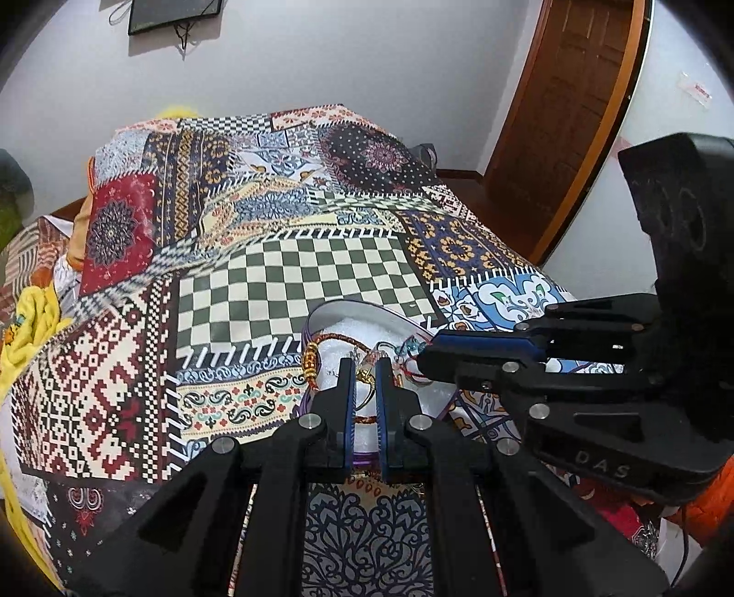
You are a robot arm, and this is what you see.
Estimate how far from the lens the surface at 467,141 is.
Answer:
69in.
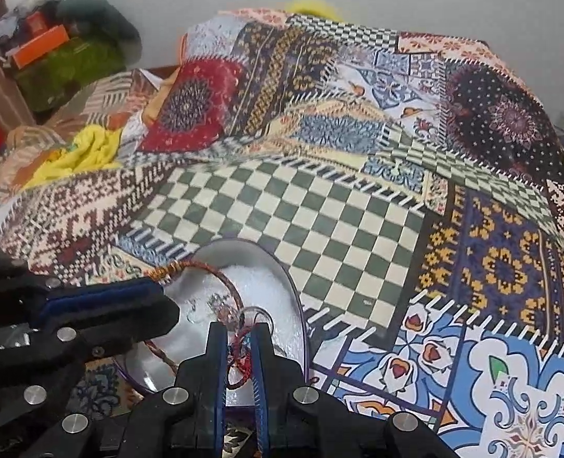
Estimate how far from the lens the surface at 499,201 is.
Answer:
9in.
